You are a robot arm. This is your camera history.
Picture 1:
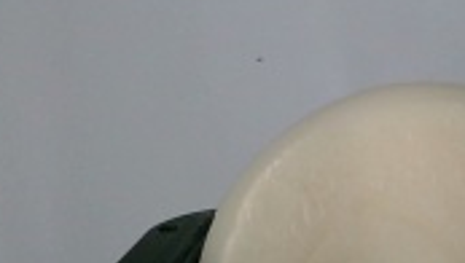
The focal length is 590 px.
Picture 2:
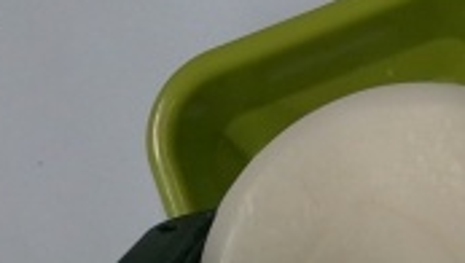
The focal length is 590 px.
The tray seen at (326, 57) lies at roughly 13.8 centimetres from the camera.
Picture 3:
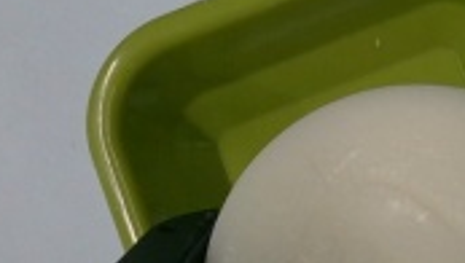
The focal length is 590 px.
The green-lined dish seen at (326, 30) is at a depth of 12.0 centimetres.
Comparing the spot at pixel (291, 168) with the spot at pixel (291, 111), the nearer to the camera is the spot at pixel (291, 168).
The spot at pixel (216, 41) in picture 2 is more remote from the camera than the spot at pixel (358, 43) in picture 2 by 4.0 centimetres.
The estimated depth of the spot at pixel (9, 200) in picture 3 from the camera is 15.7 centimetres.
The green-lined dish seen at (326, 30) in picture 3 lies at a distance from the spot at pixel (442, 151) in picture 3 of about 5.6 centimetres.
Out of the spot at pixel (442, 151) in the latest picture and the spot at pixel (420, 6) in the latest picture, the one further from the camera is the spot at pixel (420, 6) in the latest picture.
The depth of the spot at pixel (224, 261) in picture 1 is 7.6 centimetres.
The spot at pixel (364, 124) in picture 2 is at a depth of 7.5 centimetres.
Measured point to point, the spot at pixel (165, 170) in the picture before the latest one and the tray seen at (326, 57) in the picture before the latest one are 4.5 centimetres apart.
